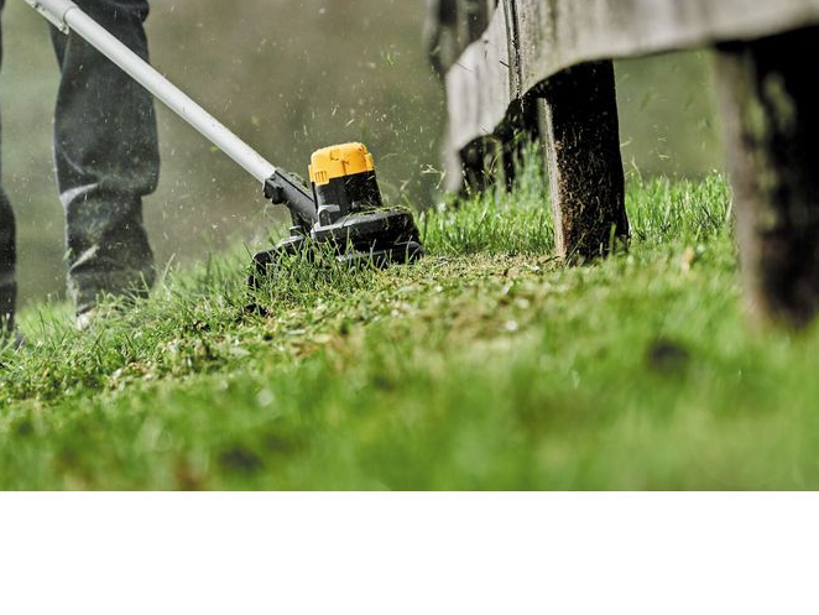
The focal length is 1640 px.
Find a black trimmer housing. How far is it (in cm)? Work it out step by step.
Position in the image: (340, 213)
Edge pixels: (267, 198), (417, 229)
Span in the image = √((417 - 267)² + (229 - 198)²) = 153 px
True span ≈ 25.1 cm
Depth = focal length × true span / span in the image = 1640 × 25.1 / 153 = 269.0 cm
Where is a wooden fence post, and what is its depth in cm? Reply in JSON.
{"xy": [577, 88], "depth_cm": 248.9}
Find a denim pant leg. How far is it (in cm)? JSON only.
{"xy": [87, 76], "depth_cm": 294.8}
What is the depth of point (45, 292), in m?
2.969
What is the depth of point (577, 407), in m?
2.134
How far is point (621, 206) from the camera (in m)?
2.504
